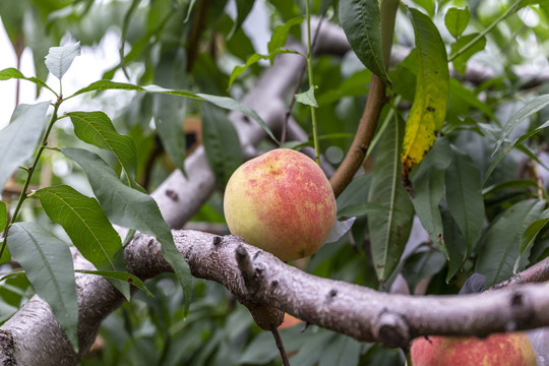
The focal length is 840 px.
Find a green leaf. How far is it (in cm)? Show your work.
Pixel: (201, 97)
Endpoints: (65, 99), (277, 139)
Span in the image = √((277 − 65)² + (139 − 99)²) = 216 px
Real span ≈ 13.6 cm
Distance from the camera = focal length × real span / span in the image = 840 × 13.6 / 216 = 52.9 cm
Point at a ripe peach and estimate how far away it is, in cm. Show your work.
Pixel: (281, 203)
Endpoints: (233, 174), (328, 234)
Span in the image = √((328 − 233)² + (234 − 174)²) = 112 px
Real span ≈ 6.9 cm
Distance from the camera = focal length × real span / span in the image = 840 × 6.9 / 112 = 51.8 cm
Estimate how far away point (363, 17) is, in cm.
52.5
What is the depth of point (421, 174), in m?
0.608
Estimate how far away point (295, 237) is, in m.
0.507
